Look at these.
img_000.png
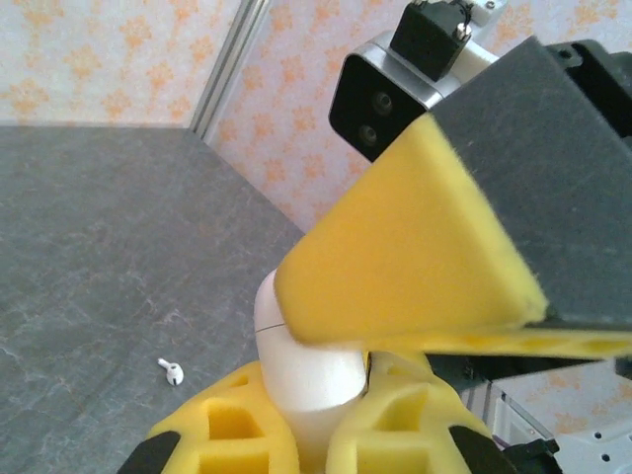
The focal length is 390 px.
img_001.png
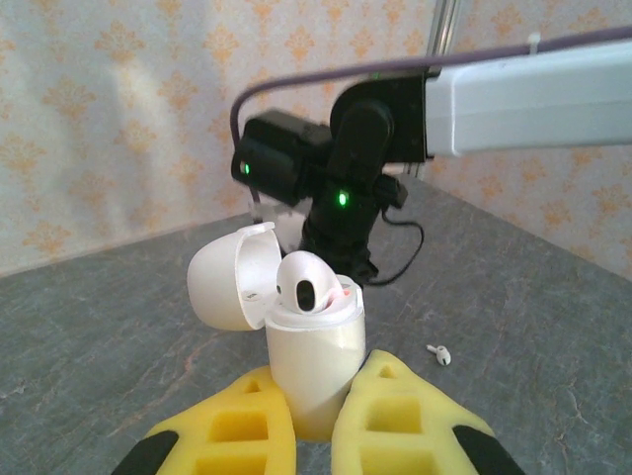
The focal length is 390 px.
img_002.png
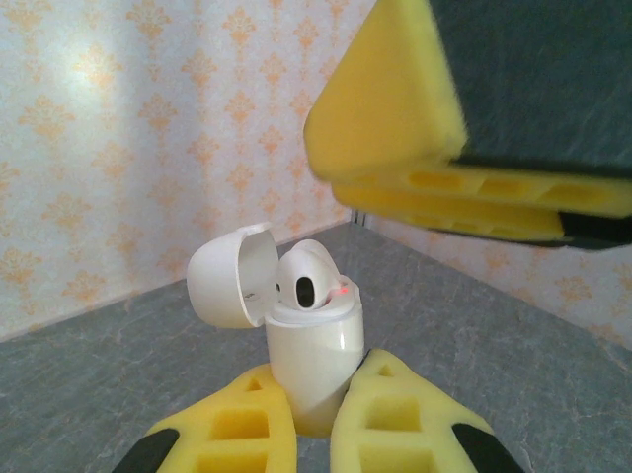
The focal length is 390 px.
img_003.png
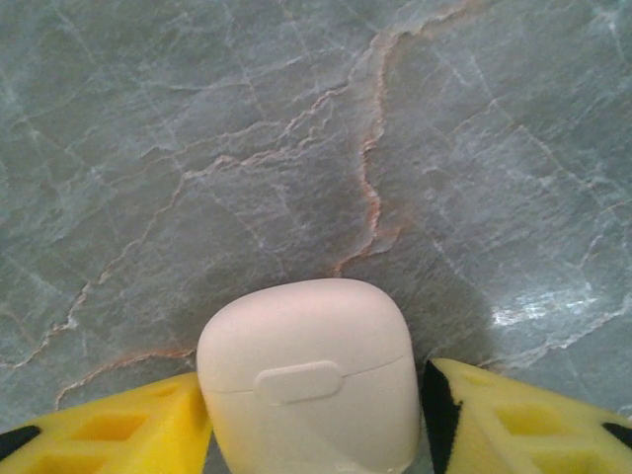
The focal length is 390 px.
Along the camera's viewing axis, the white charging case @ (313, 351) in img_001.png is 7.2 centimeters out.
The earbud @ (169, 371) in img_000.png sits 37.3 centimeters from the camera.
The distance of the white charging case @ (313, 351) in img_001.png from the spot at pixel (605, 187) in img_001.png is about 78.5 centimeters.
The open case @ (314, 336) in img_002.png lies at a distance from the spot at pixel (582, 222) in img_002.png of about 7.5 centimeters.
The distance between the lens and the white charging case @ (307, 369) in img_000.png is 7.2 centimeters.
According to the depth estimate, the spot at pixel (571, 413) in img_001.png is 40.9 centimeters from the camera.
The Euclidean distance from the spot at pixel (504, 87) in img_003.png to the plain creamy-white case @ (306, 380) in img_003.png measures 7.5 centimeters.
